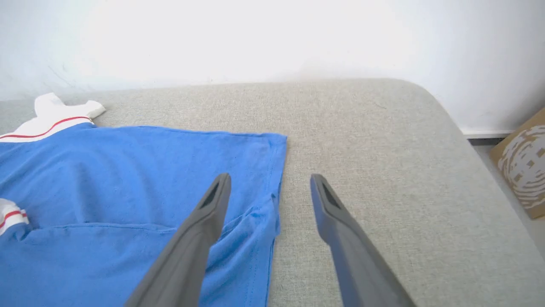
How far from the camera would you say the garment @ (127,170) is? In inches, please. 10.2in
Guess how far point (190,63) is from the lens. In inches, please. 18.8in
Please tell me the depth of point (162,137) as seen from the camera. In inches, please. 11.4in
